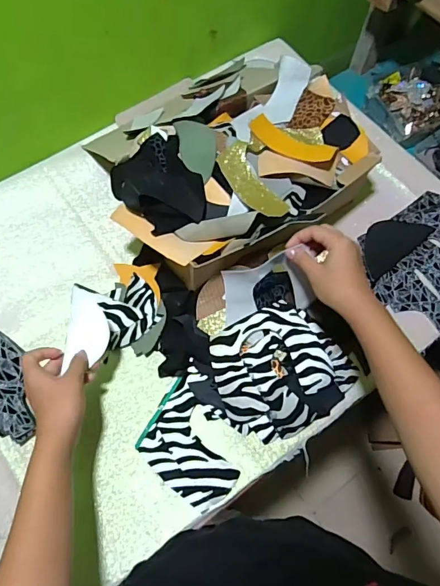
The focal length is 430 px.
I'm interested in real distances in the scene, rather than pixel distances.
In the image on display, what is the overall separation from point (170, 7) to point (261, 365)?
0.545 meters

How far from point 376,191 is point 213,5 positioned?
394 mm

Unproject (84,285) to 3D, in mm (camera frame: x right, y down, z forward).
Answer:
(-201, -10, 631)

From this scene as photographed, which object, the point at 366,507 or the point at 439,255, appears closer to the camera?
the point at 439,255

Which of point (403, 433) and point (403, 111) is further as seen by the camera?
point (403, 111)

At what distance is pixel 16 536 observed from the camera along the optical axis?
1.163ft

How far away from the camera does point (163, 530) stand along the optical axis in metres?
0.504

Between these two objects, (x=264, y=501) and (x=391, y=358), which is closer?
(x=391, y=358)

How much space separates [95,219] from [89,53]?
0.790 feet

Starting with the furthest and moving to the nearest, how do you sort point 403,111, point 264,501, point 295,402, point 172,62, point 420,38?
point 264,501
point 420,38
point 403,111
point 172,62
point 295,402

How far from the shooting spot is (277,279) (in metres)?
0.603

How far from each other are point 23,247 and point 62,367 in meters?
0.248

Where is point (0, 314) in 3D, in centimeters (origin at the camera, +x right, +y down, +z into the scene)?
(-31.4, 3.2, 60.9)

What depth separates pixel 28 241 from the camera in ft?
2.150

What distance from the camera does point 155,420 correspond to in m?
0.556

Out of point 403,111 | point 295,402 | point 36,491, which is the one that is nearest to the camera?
point 36,491

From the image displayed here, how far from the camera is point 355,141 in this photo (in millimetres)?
623

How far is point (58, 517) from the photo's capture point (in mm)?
379

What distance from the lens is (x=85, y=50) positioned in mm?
632

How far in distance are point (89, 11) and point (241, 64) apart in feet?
0.938

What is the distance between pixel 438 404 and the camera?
1.247 feet

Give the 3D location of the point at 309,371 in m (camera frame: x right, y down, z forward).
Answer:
(0.115, 0.101, 0.556)

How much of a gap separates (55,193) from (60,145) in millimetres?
94
